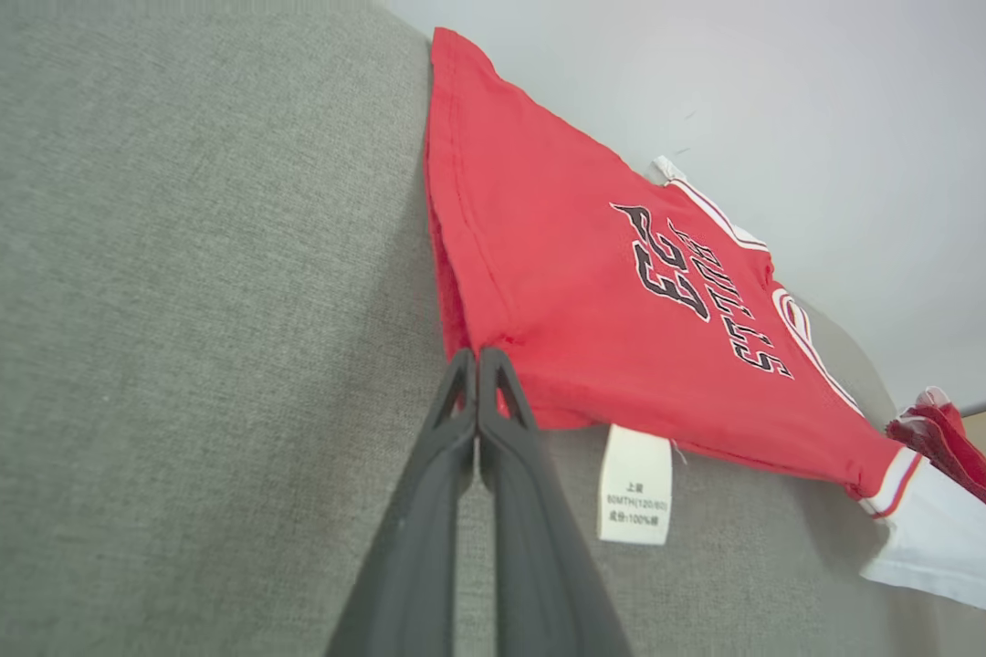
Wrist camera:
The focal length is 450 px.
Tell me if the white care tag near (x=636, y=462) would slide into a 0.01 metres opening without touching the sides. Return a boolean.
False
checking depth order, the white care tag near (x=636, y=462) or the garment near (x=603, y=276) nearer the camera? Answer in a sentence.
Of the white care tag near (x=636, y=462) and the garment near (x=603, y=276), the shallower in depth is the white care tag.
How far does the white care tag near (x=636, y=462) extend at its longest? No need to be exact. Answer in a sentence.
The estimated length of the white care tag near (x=636, y=462) is 0.03 metres.
